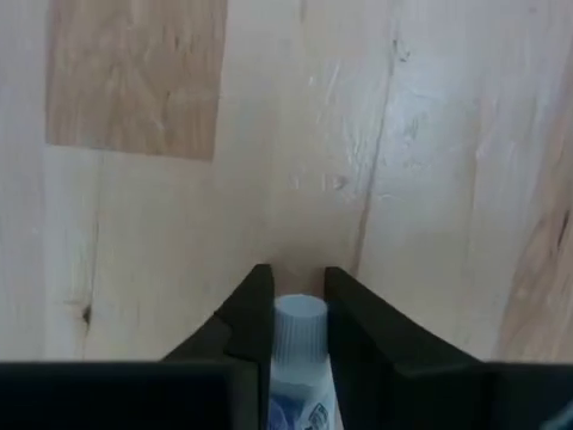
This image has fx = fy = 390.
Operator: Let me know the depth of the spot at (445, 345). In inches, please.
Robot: 2.6 inches
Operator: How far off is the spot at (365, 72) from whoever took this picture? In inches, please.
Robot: 3.7 inches
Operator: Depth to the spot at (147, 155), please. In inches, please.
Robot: 3.8 inches
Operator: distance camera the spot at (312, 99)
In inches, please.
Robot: 3.7 inches
